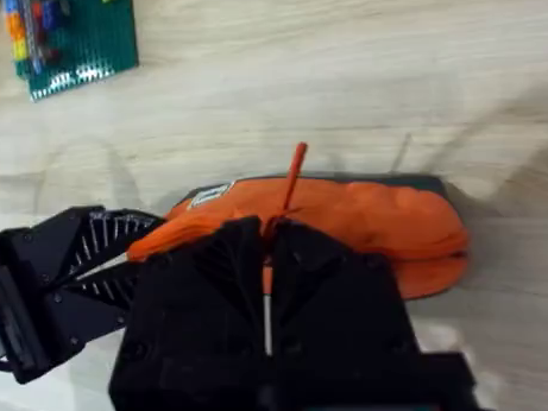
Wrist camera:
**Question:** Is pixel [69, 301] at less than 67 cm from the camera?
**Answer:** yep

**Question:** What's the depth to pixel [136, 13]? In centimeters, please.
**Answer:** 40.0 cm or so.

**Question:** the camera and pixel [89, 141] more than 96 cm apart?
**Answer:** nope

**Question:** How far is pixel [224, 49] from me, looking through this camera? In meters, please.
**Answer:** Looks like 0.357 m.

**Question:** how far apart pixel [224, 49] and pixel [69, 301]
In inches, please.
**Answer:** roughly 8.9 in

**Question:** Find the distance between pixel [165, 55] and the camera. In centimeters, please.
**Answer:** It's about 38.6 cm away.

